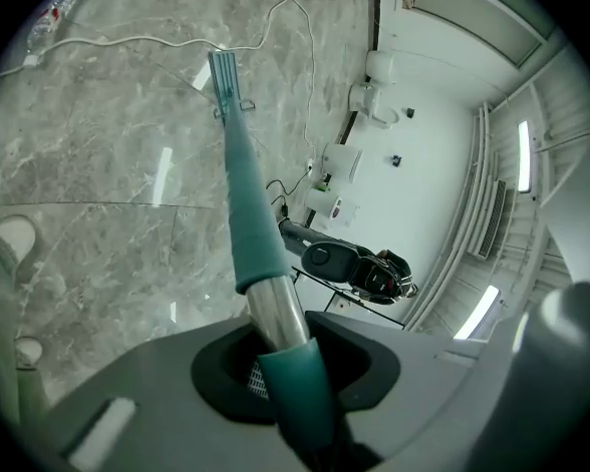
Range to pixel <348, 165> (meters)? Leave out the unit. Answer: 1.840
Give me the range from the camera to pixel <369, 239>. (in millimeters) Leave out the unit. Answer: 2512
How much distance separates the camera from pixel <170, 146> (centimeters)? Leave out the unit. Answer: 36.0
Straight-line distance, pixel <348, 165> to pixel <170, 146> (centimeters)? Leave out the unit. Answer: 195.2
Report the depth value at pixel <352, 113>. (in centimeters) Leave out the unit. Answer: 237.1
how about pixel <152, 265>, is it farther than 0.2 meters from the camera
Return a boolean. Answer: true
